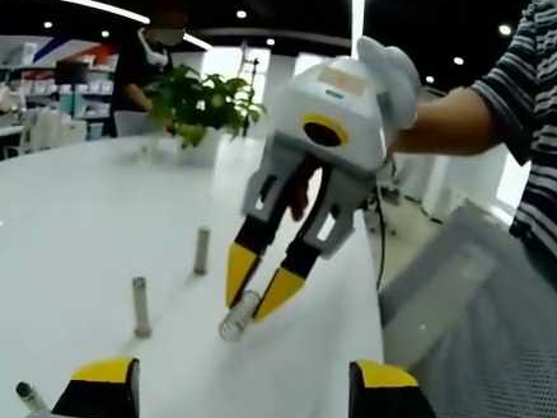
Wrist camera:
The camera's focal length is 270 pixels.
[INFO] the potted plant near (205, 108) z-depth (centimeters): 75.1
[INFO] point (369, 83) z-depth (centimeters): 13.1
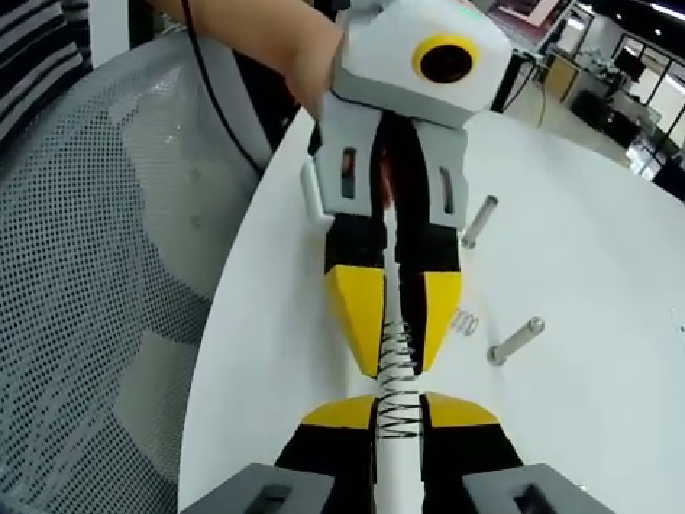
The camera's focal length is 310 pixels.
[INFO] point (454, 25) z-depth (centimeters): 8.7
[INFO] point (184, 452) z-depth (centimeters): 14.6
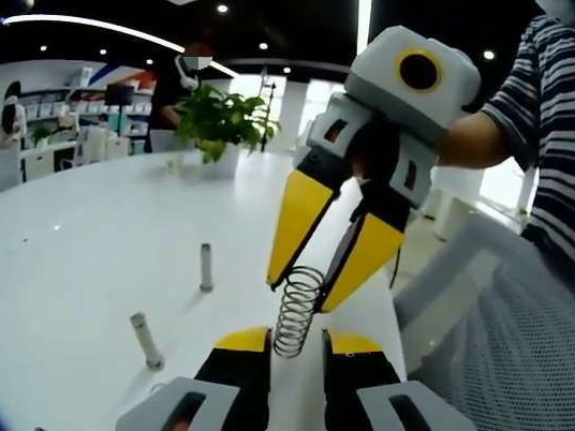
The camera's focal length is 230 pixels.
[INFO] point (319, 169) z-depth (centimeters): 10.3
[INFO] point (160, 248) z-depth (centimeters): 30.0
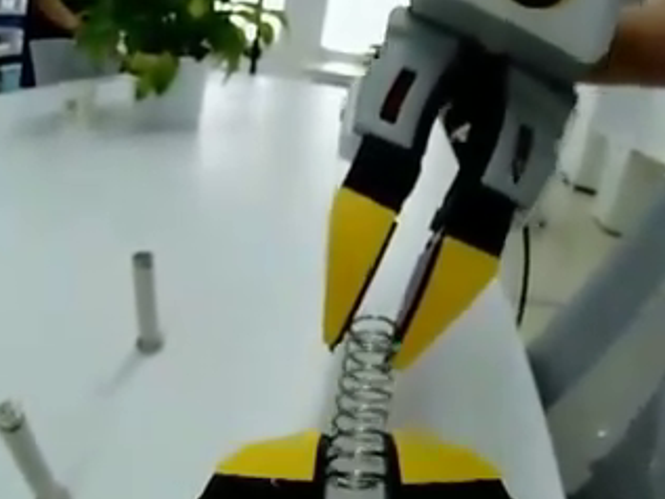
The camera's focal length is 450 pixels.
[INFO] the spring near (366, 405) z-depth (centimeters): 12.0
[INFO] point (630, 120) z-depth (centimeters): 347.3
